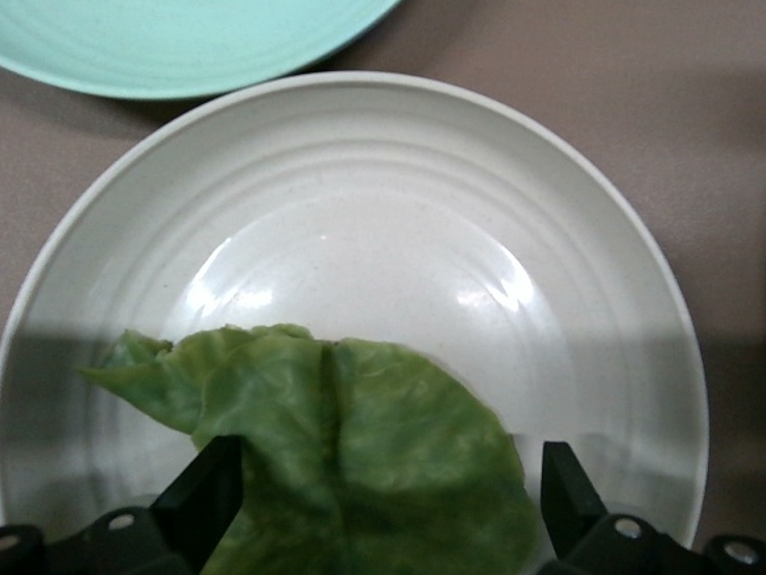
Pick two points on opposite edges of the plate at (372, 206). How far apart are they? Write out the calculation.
Real size: about 18.5 cm
Edges: (17, 299), (685, 311)
Size in pixels = sqrt((685 - 17)^2 + (311 - 299)^2) = 668 px
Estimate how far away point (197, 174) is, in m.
0.15
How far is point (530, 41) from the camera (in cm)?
17.3
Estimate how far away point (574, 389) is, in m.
0.16
